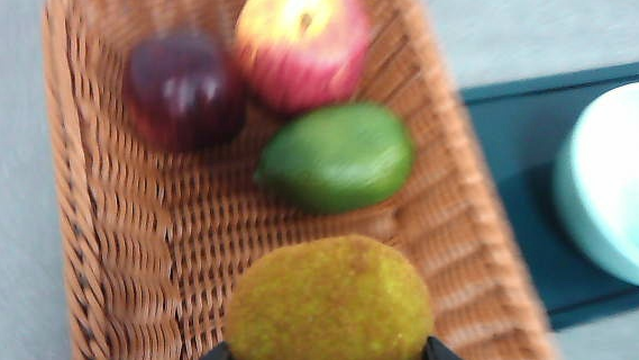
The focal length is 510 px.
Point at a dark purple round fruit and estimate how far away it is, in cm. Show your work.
Pixel: (184, 87)
Edges: (172, 33), (195, 149)
Size in pixels = sqrt((195 - 172)**2 + (149 - 33)**2) = 118 px
True size ~ 5.7 cm
Distance = focal length * true size / size in pixels = 510 * 5.7 / 118 = 24.6 cm
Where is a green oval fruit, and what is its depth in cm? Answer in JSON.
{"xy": [337, 155], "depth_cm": 25.0}
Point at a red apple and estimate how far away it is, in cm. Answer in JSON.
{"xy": [302, 37], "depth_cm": 24.9}
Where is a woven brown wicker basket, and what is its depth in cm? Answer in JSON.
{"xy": [108, 298], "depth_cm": 21.9}
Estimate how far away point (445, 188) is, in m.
0.264
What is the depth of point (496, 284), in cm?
24.1
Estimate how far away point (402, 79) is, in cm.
28.4
